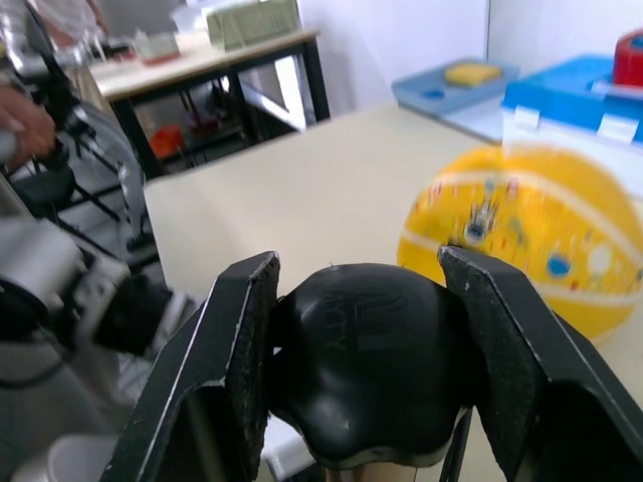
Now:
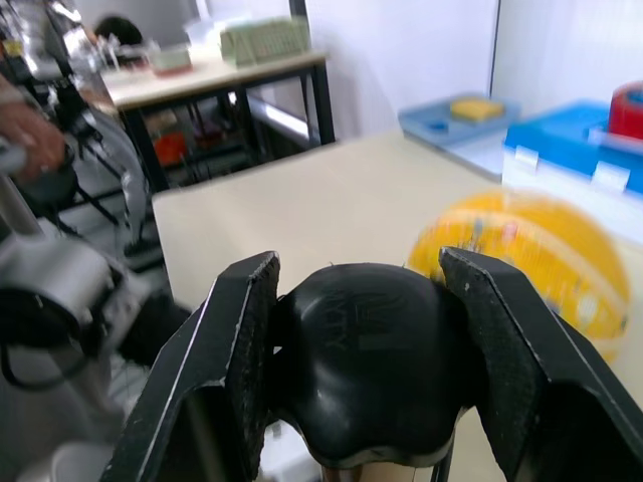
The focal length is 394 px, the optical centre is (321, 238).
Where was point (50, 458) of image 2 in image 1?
[47, 453]
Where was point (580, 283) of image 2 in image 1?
[591, 234]
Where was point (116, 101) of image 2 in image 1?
[103, 93]
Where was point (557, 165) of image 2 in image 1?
[560, 121]
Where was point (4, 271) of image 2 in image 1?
out of view
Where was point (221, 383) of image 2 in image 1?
on the gripper
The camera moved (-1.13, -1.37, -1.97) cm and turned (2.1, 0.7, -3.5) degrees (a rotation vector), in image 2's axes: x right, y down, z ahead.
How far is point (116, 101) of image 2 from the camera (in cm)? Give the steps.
Same point in image 1: (103, 93)
Lens distortion: small
Corrected for the turn = (103, 93) rotated by (-2.1, -0.7, 3.5) degrees = (108, 95)
Parallax in x = 108 - 116 = -8 px, too small to triangulate
Estimated depth ~ 125.9 cm
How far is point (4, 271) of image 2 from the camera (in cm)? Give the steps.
Same point in image 1: out of view, so can't triangulate
Estimated depth ~ 26.8 cm
